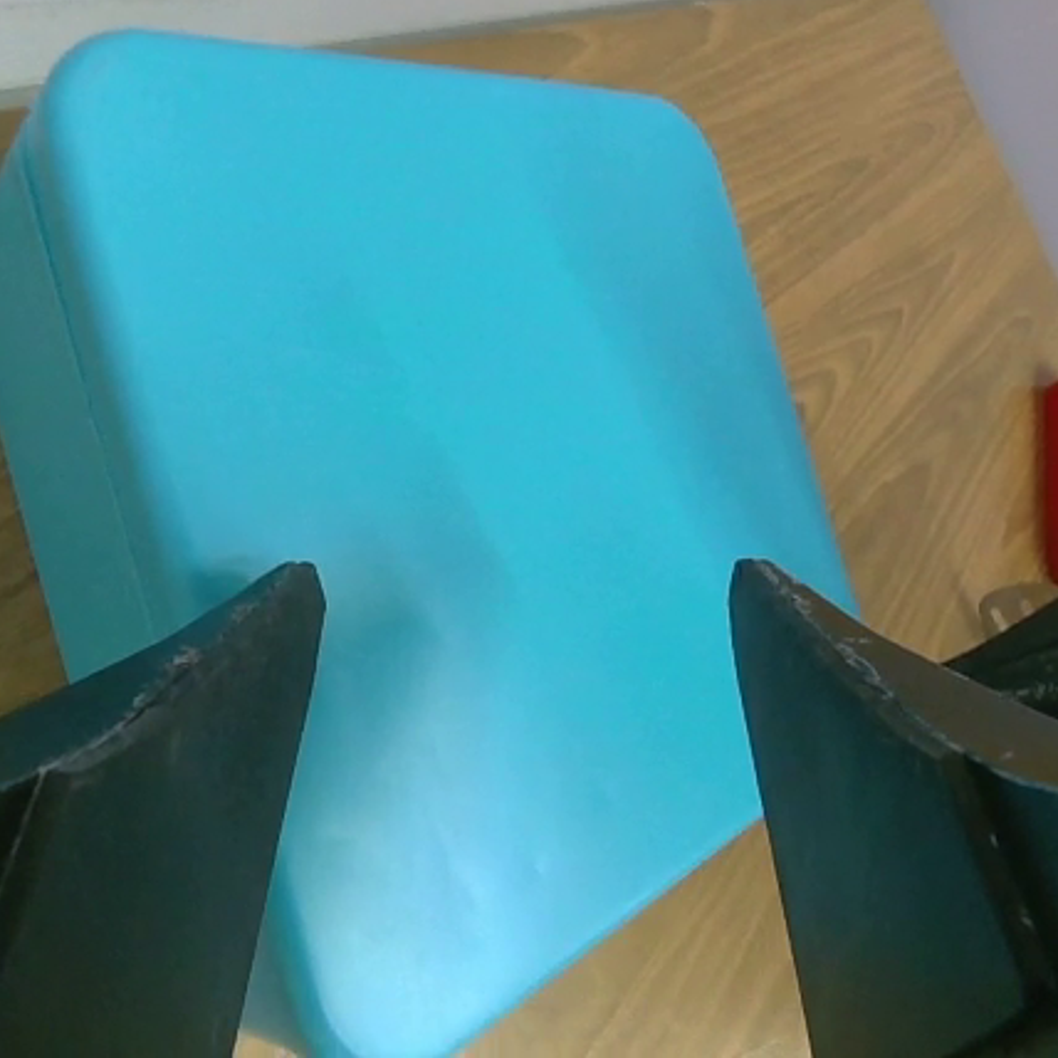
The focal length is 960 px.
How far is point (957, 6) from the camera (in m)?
0.699
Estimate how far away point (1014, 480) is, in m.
0.529
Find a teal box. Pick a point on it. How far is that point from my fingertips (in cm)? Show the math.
Where the fingertips would meet: at (516, 583), depth ≈ 14.9 cm
Teal box: at (406, 327), depth ≈ 18.8 cm
Ahead = object depth - fingertip depth = 18.8 - 14.9 = 3.9 cm
Right of the fingertips ≈ -2.2 cm
Down from the fingertips ≈ -4.5 cm
Distance = sqrt(ahead^2 + right^2 + down^2) = sqrt(3.9^2 + (-2.2)^2 + (-4.5)^2) = 6.3 cm
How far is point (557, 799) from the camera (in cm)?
18.0
